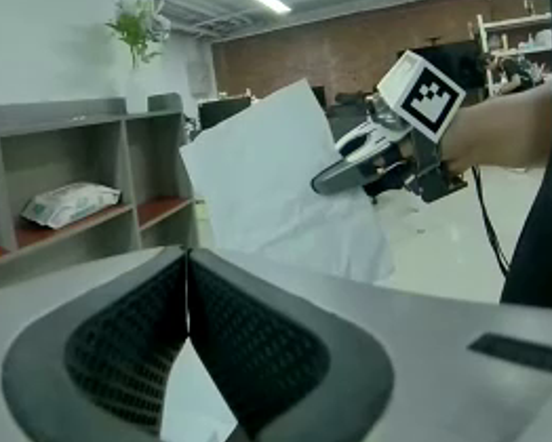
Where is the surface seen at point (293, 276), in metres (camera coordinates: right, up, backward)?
(0.005, -0.017, -0.102)

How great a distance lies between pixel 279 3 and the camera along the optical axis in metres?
3.333

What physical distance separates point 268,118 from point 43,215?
0.498 meters

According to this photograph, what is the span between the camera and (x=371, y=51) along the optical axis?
409.9 cm

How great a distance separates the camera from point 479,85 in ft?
13.426

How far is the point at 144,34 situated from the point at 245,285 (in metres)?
0.770

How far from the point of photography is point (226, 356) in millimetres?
107

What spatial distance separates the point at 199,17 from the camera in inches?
125.51

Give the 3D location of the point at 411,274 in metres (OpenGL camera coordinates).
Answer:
(0.850, -0.364, -2.140)

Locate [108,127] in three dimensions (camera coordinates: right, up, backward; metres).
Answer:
(-0.395, 0.205, -0.666)

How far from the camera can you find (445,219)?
2781 millimetres

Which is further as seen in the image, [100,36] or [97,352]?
[100,36]

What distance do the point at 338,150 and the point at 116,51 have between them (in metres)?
0.726

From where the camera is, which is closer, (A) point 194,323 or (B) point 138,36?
(A) point 194,323

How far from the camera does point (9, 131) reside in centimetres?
39.9

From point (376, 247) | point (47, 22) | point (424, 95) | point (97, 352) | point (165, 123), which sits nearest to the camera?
point (97, 352)

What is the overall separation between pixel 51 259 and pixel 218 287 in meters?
0.749

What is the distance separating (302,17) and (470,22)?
252.2 cm

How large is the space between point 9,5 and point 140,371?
0.766 m

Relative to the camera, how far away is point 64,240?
2.253ft

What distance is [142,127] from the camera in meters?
0.865

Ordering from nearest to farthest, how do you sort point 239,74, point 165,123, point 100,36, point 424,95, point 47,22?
point 424,95, point 47,22, point 100,36, point 165,123, point 239,74

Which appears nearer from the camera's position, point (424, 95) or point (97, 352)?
point (97, 352)
